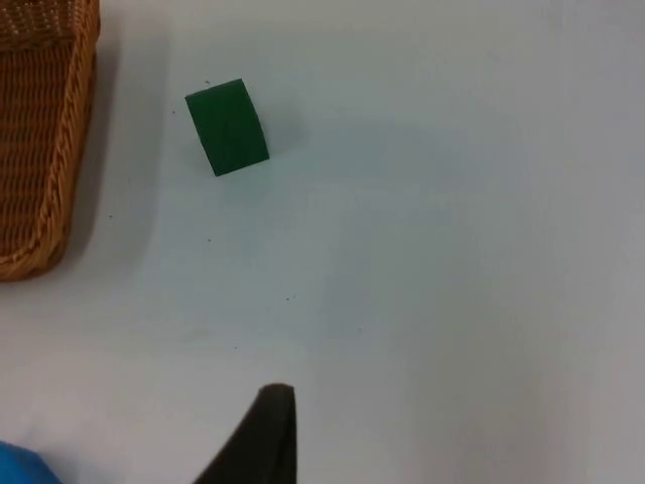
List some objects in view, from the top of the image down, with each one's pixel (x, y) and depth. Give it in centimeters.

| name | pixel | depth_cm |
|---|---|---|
| brown wicker basket | [47, 47] | 58.2 |
| green block | [225, 117] | 48.1 |

